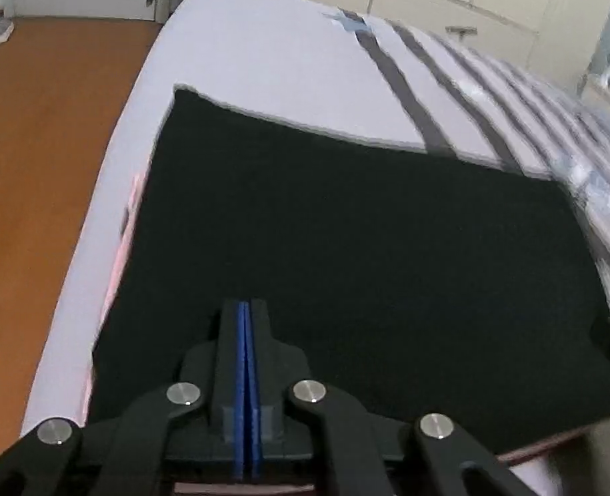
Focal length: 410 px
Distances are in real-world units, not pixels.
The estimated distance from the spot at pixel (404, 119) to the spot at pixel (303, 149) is 11.1 inches.
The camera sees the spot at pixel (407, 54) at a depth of 23.9 inches.
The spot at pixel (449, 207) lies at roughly 8.5 inches from the camera.
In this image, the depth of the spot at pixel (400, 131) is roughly 16.4 inches.
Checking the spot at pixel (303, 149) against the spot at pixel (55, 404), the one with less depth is the spot at pixel (55, 404).
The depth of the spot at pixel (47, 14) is 58.4 inches.
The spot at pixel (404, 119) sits 17.2 inches from the camera.
